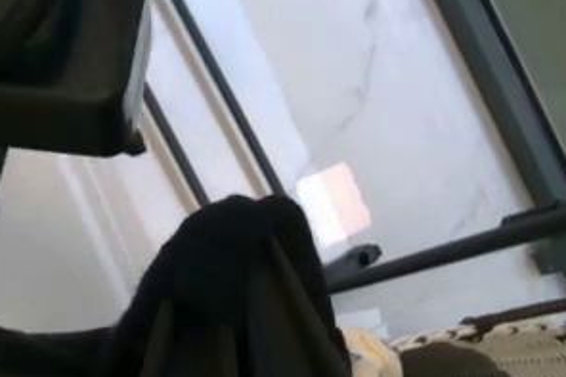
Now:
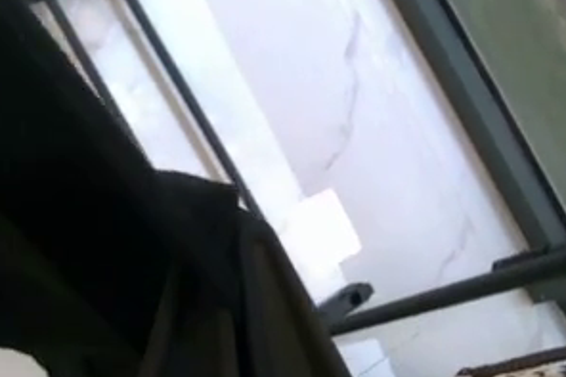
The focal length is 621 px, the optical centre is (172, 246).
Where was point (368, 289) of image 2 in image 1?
[375, 251]
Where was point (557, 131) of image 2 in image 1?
out of view
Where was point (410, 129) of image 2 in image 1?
[426, 95]
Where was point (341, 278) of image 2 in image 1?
[348, 241]
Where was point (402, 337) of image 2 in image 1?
[408, 302]
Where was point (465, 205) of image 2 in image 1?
[478, 174]
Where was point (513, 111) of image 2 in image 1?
[531, 81]
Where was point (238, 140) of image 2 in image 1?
[252, 98]
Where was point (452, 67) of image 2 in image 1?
[472, 34]
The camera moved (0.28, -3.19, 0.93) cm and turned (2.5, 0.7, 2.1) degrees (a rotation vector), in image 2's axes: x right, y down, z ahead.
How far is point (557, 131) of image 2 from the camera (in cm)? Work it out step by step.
Same point in image 1: out of view, so can't triangulate
Estimated depth ≈ 125.7 cm
